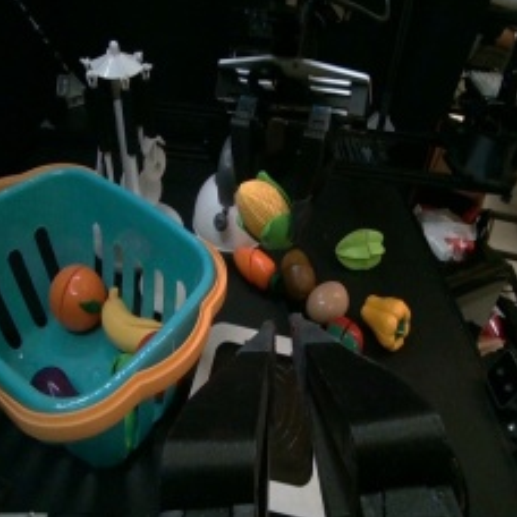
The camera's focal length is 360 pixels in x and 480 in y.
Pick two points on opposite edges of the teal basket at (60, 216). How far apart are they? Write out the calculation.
True span ~ 19.4 cm
Edge pixels: (16, 423), (131, 194)
Apparent span = sqrt((131 - 16)**2 + (423 - 194)**2) = 256 px
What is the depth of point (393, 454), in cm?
7.1
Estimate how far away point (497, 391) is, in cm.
42.9
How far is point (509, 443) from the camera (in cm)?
40.0
